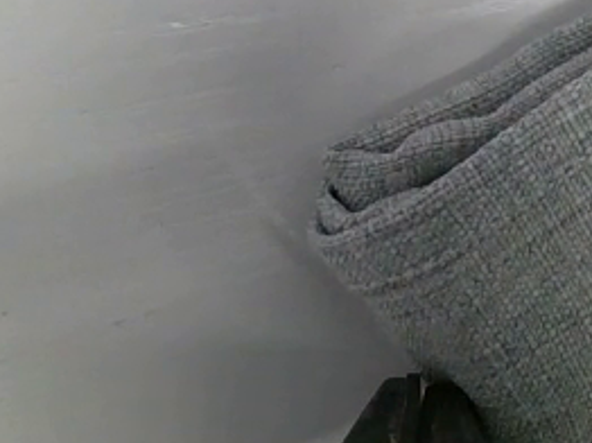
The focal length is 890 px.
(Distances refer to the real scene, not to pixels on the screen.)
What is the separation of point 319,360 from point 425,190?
4.2 cm

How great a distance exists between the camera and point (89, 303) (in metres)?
0.132

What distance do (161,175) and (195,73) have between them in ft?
0.049

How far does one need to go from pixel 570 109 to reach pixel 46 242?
2.86 inches

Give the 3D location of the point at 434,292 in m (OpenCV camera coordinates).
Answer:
(0.019, 0.010, 0.120)

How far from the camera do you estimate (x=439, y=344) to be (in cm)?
12.5

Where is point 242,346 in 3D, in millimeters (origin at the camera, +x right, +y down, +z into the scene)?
(-8, 20, 141)

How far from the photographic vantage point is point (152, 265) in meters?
0.133

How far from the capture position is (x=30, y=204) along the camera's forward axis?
0.125 m

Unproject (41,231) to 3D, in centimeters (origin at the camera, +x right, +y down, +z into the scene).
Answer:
(-3.3, 0.2, 12.7)

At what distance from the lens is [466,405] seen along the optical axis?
124 mm

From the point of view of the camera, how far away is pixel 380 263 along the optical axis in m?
0.122

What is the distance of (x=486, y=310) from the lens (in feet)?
0.387

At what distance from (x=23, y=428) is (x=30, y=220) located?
1.24 inches

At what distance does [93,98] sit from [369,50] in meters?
0.039

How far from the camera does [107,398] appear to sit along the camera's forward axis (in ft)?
0.450

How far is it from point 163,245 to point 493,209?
0.048 meters

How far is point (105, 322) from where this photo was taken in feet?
0.437
